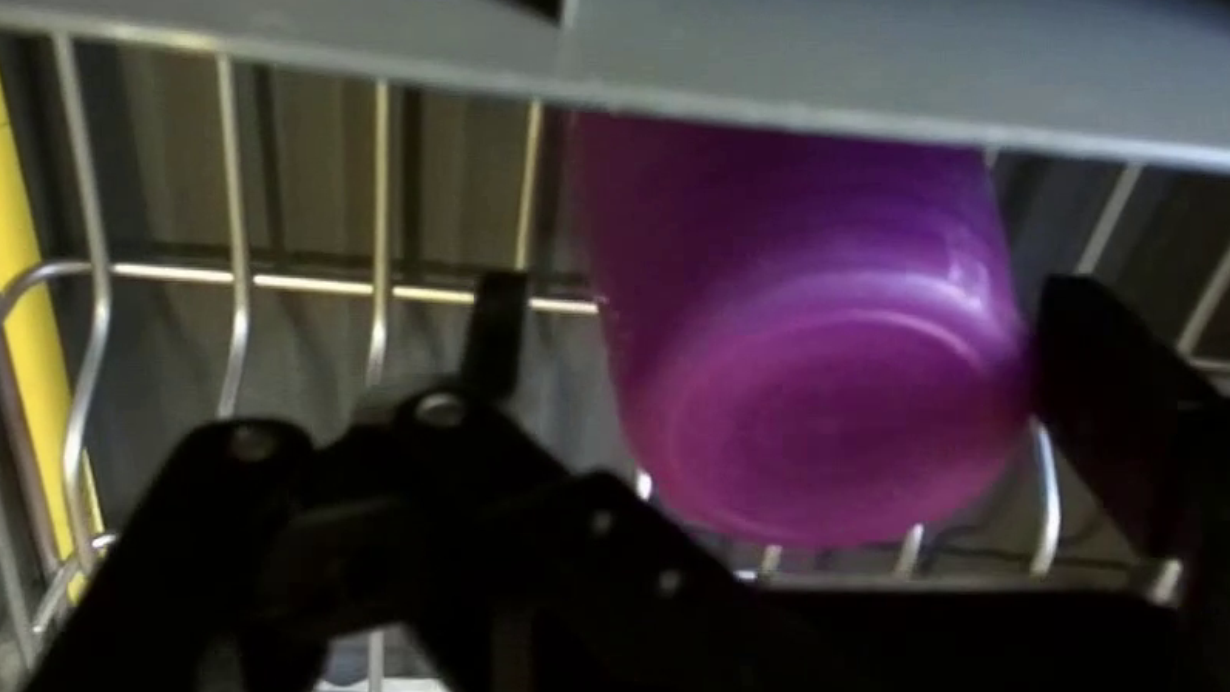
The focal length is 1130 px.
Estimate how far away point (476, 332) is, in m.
0.139
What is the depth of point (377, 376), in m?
0.262
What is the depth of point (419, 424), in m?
0.117
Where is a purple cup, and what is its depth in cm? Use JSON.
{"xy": [797, 255], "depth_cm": 13.8}
